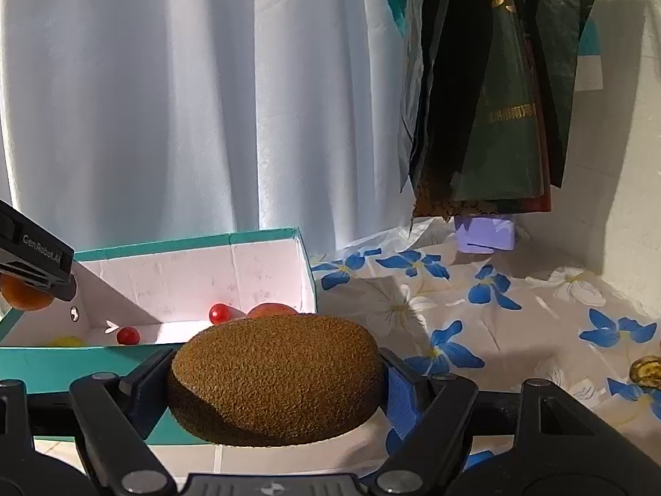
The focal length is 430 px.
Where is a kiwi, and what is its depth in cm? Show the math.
Pixel: (303, 378)
Endpoints: (167, 388), (383, 373)
Apparent span = sqrt((383 - 167)^2 + (388 - 373)^2) = 217 px
Real span: about 6.0 cm
Distance = focal length * real span / apparent span = 430 * 6.0 / 217 = 11.9 cm
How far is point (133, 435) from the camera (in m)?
0.069
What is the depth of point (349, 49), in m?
0.535
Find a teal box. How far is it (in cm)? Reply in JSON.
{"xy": [161, 289], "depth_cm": 50.8}
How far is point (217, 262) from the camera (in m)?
0.496
